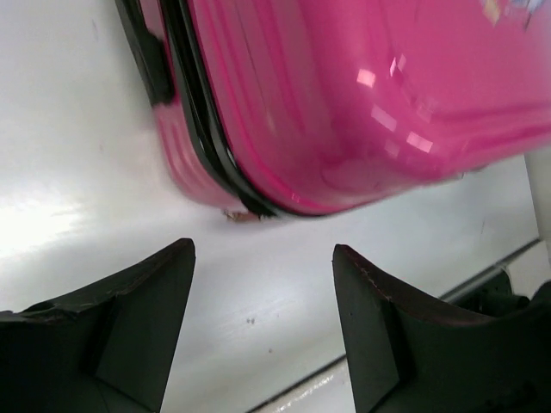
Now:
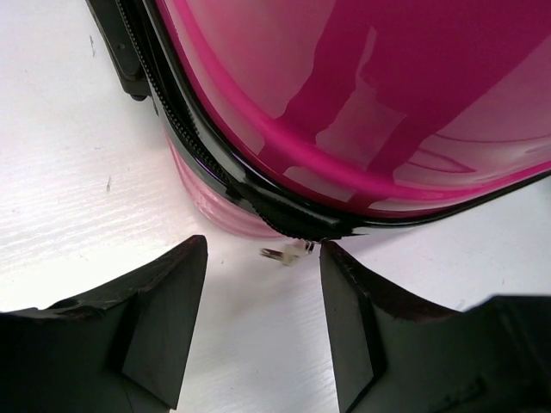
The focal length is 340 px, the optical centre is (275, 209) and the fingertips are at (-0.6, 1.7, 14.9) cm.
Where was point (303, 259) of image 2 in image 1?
[250, 222]
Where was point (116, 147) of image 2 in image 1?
[111, 122]
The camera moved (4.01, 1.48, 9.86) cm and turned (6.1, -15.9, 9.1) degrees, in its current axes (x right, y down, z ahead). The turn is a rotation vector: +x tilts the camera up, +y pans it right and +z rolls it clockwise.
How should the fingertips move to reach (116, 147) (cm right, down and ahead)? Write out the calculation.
Same point in image 1: (111, 122)
Lens distortion: small
Without the rotation = (111, 122) rotated by (-6.1, 15.9, -9.1) degrees = (210, 183)
Parallax in x = 210 - 116 = 94 px
Pixels from centre = 210 - 275 = -65 px
Depth = (focal length × move right - pixels from centre × move ahead) / parallax = (340 × 4.01 - (-65) × 9.86) / 94 = (1363.4 - (-640.9)) / 94 = 2004.3 / 94 = 21.3 cm
Right of the camera = (x - centre x) × depth / focal length = (116 - 275) × 21.3 / 340 = -10.0 cm
Down from the camera = (y - centre y) × depth / focal length = (147 - 209) × 21.3 / 340 = -3.9 cm
Offset = (right, down, depth) - fingertips = (-10.0, -3.9, 21.3) - (-0.6, 1.7, 14.9) = (-9.4, -5.6, 6.4) cm
Would closing now pinch that exact spot? no
